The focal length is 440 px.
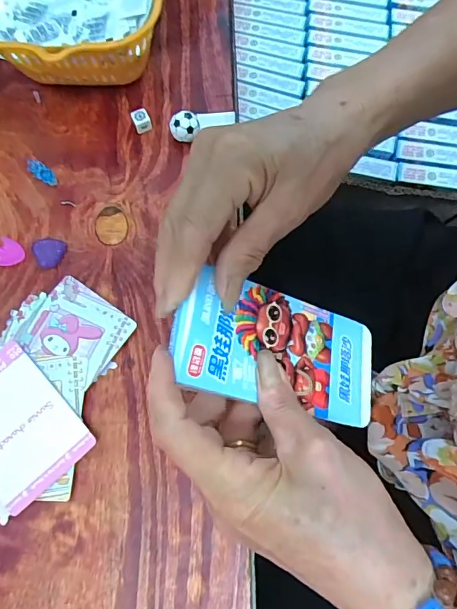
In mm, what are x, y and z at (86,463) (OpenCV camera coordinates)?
(-90, 101, 280)

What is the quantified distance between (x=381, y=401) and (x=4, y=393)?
24.9 centimetres

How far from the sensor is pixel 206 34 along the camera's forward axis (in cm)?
37.4

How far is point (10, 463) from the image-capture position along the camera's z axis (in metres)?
0.269

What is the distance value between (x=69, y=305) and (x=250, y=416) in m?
0.146

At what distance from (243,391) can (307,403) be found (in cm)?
4.0

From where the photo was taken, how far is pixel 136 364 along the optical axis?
29.7 cm

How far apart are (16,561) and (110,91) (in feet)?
1.102

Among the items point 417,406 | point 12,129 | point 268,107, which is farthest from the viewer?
point 268,107

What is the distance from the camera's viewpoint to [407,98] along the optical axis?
24.2cm

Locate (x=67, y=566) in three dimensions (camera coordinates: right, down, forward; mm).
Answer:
(-96, 156, 264)

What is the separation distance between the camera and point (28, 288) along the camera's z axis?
1.024 ft

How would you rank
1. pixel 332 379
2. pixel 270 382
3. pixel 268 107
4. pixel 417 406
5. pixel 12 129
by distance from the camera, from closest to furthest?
pixel 270 382, pixel 332 379, pixel 417 406, pixel 12 129, pixel 268 107

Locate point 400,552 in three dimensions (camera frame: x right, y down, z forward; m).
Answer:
(0.070, 0.102, 0.181)

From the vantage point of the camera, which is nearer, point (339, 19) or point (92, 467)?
point (92, 467)

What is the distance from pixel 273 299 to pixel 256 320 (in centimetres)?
1.7

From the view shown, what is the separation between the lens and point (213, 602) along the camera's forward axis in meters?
0.259

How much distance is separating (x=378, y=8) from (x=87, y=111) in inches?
14.85

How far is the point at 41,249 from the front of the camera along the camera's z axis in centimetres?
31.3

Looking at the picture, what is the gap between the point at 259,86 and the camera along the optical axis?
0.481 metres

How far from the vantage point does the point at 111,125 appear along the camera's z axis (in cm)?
34.4

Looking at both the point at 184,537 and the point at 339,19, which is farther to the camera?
the point at 339,19

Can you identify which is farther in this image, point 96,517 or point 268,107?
point 268,107
